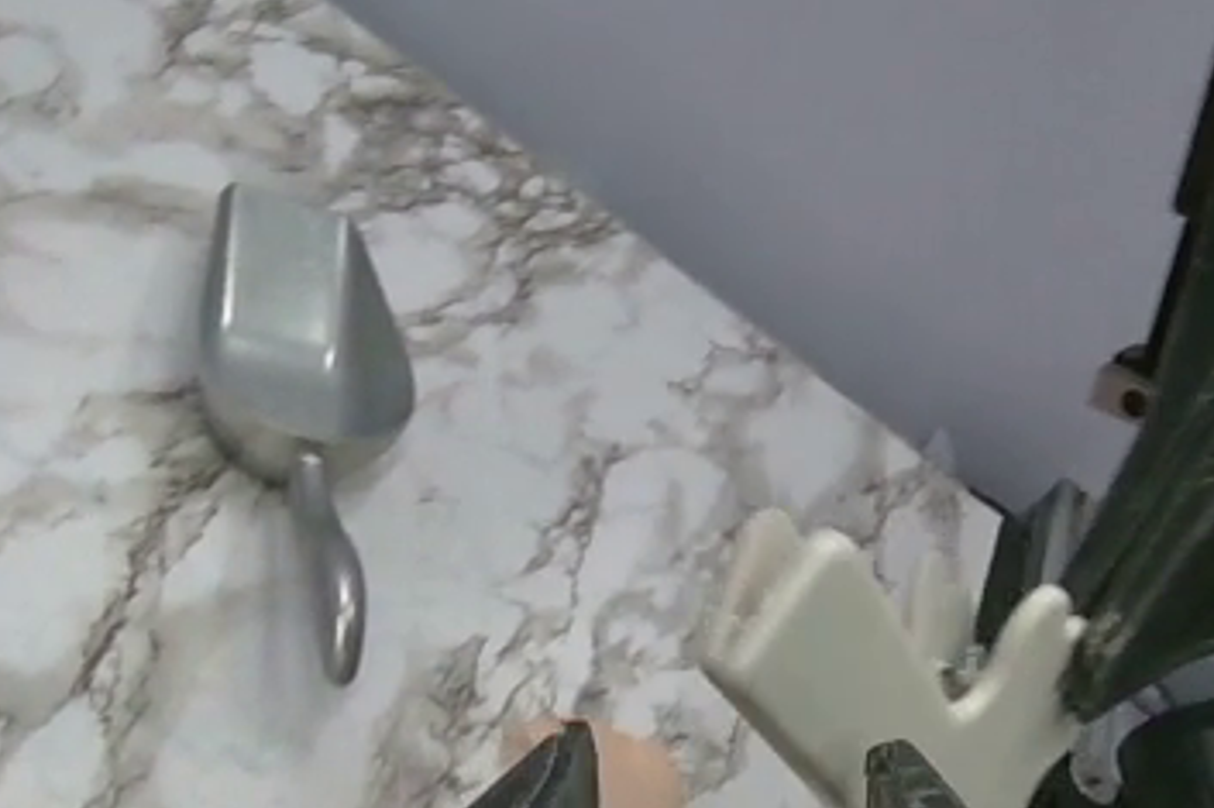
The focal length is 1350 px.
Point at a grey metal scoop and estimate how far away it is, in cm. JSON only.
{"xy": [307, 390], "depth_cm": 50.2}
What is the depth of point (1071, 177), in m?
0.70
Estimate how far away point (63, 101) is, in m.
0.55
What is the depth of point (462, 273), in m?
0.63
